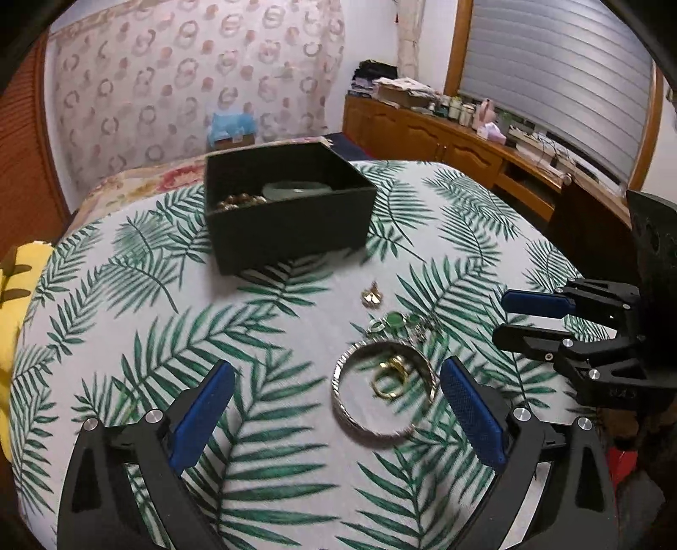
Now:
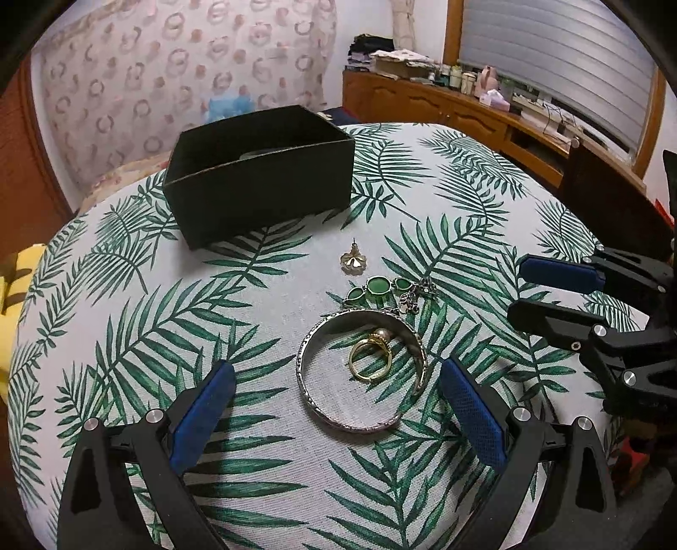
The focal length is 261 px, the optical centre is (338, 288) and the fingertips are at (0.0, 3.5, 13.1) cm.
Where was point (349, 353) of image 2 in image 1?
[371, 375]
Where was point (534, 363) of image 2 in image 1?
[520, 384]
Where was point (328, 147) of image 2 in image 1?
[354, 195]
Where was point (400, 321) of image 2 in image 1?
[413, 348]
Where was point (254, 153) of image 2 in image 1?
[279, 188]
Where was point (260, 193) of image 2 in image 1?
[292, 231]
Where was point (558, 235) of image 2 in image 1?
[545, 273]
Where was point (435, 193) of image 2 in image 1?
[438, 235]
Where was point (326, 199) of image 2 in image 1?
[347, 238]
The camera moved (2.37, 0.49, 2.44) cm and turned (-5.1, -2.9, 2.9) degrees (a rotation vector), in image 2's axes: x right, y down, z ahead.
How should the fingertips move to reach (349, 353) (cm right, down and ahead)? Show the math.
In image 1: (371, 375)
Lens distortion: small
With the camera's turn undone = (371, 375) rotated by (5.1, 2.9, -2.9) degrees = (387, 348)
Shift in x = 387 - 349 = 38 px
Pixels from centre = 387 - 338 = 49 px
Depth = (focal length × move right - pixels from centre × move ahead) / shift = (261 × 2.37 - 49 × 2.44) / 38 = (618.57 - 119.56) / 38 = 499.01 / 38 = 13.1 cm
Right of the camera = (x - centre x) × depth / focal length = (349 - 338) × 13.1 / 261 = 0.6 cm
Down from the camera = (y - centre y) × depth / focal length = (353 - 288) × 13.1 / 261 = 3.3 cm
Offset = (right, down, depth) - fingertips = (0.6, 3.3, 13.1) - (0.0, 3.5, 13.1) = (0.6, -0.2, 0.0) cm
Between the fingers? yes
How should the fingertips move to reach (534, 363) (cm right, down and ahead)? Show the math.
In image 1: (520, 384)
Lens distortion: too large to triangulate
Depth ≈ 11.8 cm
Right of the camera ≈ 11.7 cm
Down from the camera ≈ 4.5 cm
Offset = (right, down, depth) - fingertips = (11.7, 4.5, 11.8) - (0.0, 3.5, 13.1) = (11.7, 1.0, -1.3) cm
Between the fingers? no
